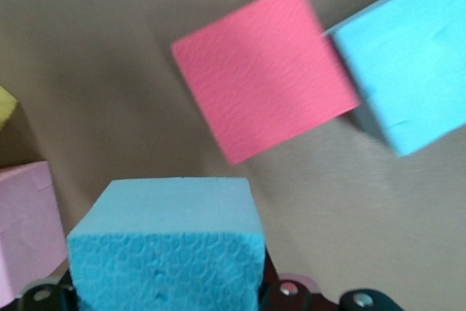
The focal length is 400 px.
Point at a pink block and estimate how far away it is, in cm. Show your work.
Pixel: (263, 72)
Opposite edges: (200, 105), (328, 42)
Apparent span = √((328 - 200)² + (105 - 42)²) = 143 px
Physical span ≈ 5.9 cm
Distance from the camera = focal length · physical span / apparent span = 400 · 5.9 / 143 = 16.5 cm
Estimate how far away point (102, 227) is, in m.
0.119
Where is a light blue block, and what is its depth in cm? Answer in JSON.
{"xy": [432, 54], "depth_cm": 15.8}
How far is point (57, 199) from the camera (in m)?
0.246
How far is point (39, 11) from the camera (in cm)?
23.5
